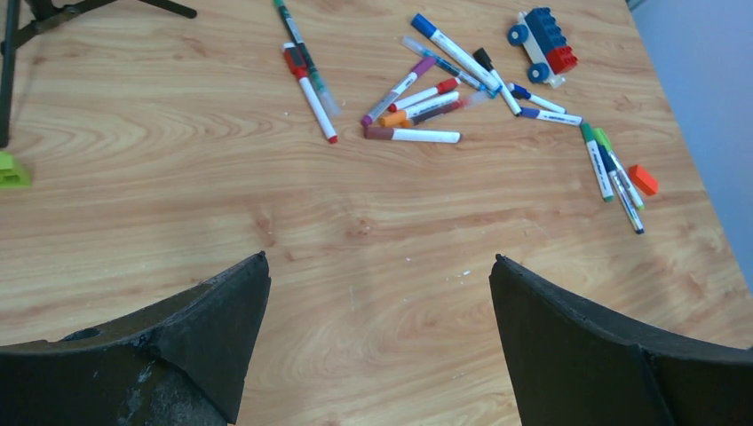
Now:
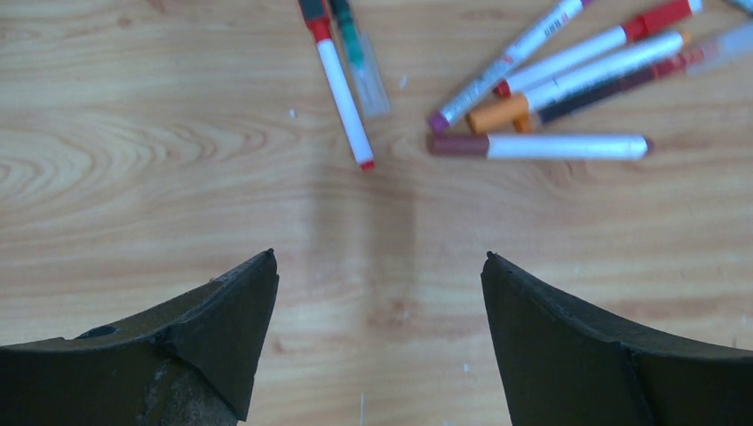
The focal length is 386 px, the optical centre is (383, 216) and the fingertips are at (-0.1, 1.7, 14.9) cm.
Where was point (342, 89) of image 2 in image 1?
[316, 100]
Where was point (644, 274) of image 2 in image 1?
[476, 199]
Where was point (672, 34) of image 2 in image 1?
[455, 92]
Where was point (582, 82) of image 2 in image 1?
[426, 108]
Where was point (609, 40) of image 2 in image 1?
[431, 91]
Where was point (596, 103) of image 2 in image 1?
[433, 118]
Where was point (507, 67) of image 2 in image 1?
[394, 97]
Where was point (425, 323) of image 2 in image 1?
[379, 232]
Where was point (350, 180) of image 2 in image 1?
[323, 150]
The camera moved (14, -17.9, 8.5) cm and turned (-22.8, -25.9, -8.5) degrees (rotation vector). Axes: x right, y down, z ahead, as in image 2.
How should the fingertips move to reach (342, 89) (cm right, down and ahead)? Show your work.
Match in image 1: (316, 100)
Lens distortion: small
With the camera's turn undone = (316, 100) rotated by (22.8, 25.9, 8.5) degrees = (540, -111)
Shift in y = -111 - 89 = -200 px
Pixels from centre = -111 - 216 = -327 px
Depth = (focal length · move down - pixels from centre · move ahead) / shift = (386 · (-17.9) - (-327) · 8.5) / (-200) = (-6909.4 - (-2779.5)) / (-200) = -4129.9 / (-200) = 20.6 cm
Right of the camera = (x - centre x) · depth / focal length = (342 - 383) · 20.6 / 386 = -2.2 cm
Down from the camera = (y - centre y) · depth / focal length = (89 - 216) · 20.6 / 386 = -6.8 cm
From the fingertips = (right, down, depth) - fingertips = (-2.2, -6.8, 20.6) - (-0.1, 1.7, 14.9) = (-2.1, -8.5, 5.7) cm
Would closing now pinch that exact spot? no
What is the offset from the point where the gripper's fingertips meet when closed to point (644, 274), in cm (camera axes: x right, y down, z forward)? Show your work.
Match in image 1: (476, 199)
Lens distortion: small
With the camera's turn undone = (476, 199) rotated by (22.8, 25.9, 8.5) degrees = (746, 39)
Shift in y = 39 - 274 = -235 px
Pixels from centre = 39 - 216 = -177 px
Depth = (focal length · move down - pixels from centre · move ahead) / shift = (386 · (-17.9) - (-177) · 8.5) / (-235) = (-6909.4 - (-1504.5)) / (-235) = -5404.9 / (-235) = 23.0 cm
Right of the camera ≈ 15.8 cm
Down from the camera ≈ 3.5 cm
From the fingertips = (right, down, depth) - fingertips = (15.8, 3.5, 23.0) - (-0.1, 1.7, 14.9) = (15.9, 1.8, 8.1) cm
Would closing now pinch that exact spot? no
